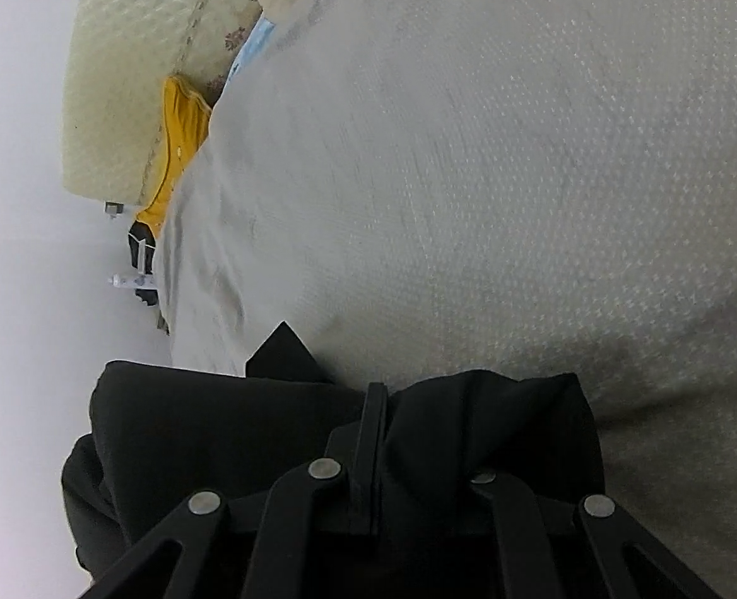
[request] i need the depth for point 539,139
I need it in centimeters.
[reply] 14.7 cm or so.
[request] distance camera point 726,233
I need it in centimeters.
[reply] Close to 8.4 cm.
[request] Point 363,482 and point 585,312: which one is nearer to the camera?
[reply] It looks like point 363,482 is nearer.
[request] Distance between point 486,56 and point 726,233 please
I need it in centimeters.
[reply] I get 14.7 cm.
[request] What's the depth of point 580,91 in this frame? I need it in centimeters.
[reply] Roughly 12.8 cm from the viewpoint.
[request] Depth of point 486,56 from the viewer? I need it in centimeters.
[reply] The depth is 16.9 cm.
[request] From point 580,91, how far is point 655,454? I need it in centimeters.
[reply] Around 14.8 cm.
